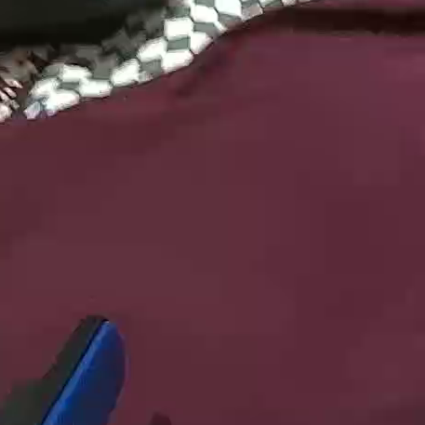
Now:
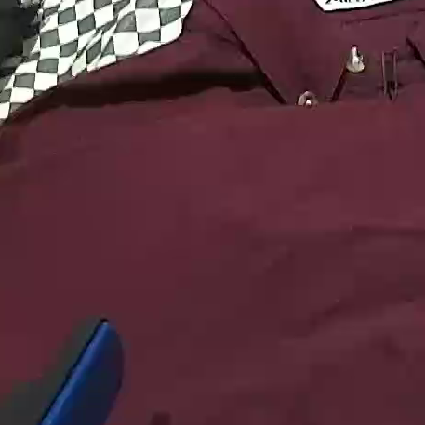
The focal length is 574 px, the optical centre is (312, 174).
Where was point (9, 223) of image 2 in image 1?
[237, 142]
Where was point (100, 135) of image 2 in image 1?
[336, 61]
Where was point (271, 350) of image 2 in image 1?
out of view
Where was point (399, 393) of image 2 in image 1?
out of view
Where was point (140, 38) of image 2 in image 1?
out of view
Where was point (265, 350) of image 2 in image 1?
out of view
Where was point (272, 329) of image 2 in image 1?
out of view
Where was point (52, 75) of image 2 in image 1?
out of view
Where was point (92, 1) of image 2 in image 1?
out of view
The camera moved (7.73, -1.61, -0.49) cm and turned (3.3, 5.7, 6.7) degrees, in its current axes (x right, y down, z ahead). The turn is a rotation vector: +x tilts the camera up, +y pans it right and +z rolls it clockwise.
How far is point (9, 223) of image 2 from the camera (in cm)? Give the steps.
Match in image 1: (237, 142)
Lens distortion: too large to triangulate
Estimated depth ≈ 21.7 cm
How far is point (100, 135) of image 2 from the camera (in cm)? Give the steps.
Match in image 1: (336, 61)
Lens distortion: too large to triangulate
Estimated depth ≈ 24.8 cm
